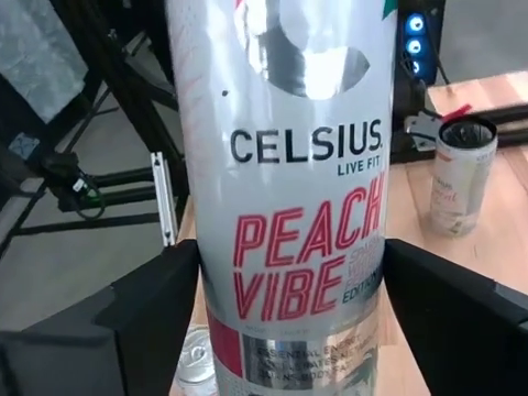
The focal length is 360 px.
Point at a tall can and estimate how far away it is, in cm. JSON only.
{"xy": [284, 64], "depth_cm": 7.5}
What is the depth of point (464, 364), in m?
0.07
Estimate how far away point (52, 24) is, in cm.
265.6
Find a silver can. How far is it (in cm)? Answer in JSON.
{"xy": [201, 367], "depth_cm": 31.1}
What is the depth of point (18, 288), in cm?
184.7
